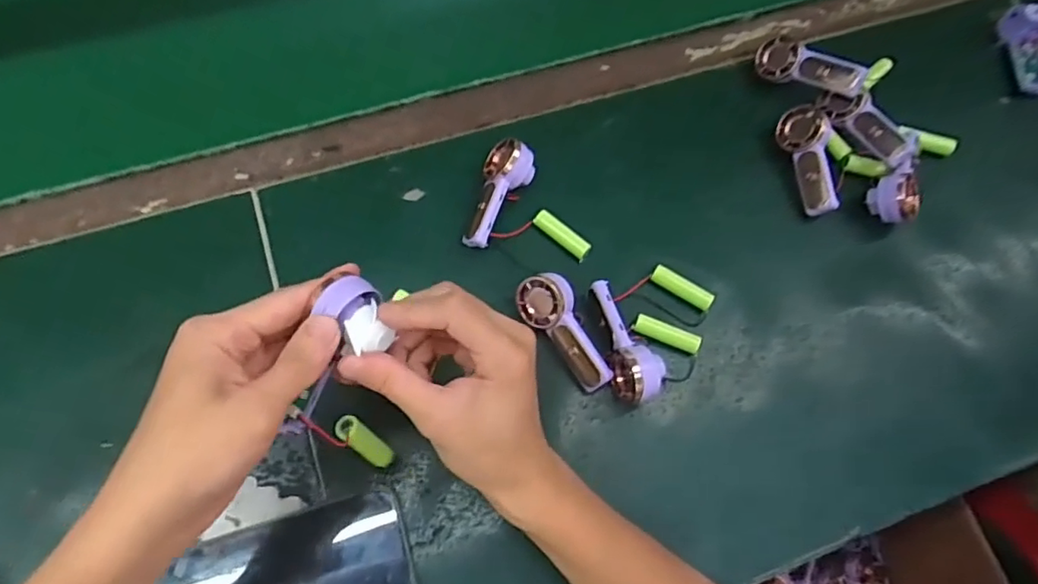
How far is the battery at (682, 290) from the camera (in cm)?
47.2
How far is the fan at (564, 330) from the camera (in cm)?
44.4
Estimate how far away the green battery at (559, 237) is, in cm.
48.4
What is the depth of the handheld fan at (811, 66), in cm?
52.5
